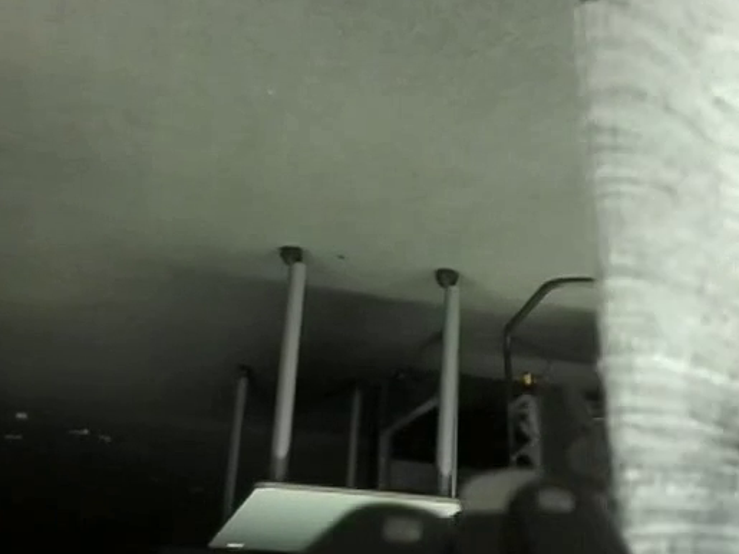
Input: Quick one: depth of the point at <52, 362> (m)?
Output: The point at <52, 362> sits about 4.75 m away.
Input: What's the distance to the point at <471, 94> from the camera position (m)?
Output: Looks like 2.50 m.
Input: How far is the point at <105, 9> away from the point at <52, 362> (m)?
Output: Close to 2.70 m.
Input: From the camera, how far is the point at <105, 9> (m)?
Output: 2.36 m or so.
